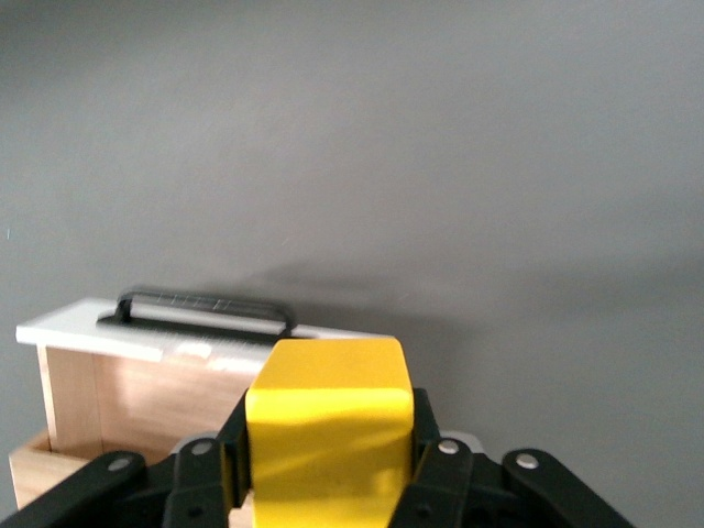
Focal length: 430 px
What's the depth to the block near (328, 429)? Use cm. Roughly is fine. The block near (328, 429) sits 12 cm from the camera.
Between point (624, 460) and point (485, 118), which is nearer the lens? From the camera's viewpoint, the closer of point (485, 118) and point (624, 460) is point (485, 118).
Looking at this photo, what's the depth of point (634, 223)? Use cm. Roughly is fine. Seen from the camera, point (634, 223) lies at a depth of 43 cm.
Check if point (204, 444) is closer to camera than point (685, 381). Yes
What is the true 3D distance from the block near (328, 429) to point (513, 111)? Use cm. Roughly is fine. A straight line from the block near (328, 429) to point (513, 111) would be 39 cm long.
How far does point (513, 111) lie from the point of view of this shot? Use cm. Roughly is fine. The camera is separated from point (513, 111) by 42 cm.
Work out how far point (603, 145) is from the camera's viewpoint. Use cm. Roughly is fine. In this image, the depth of point (603, 145) is roughly 42 cm.
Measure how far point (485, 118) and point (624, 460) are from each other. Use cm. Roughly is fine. The direct distance between point (485, 118) and point (624, 460) works out to 43 cm.
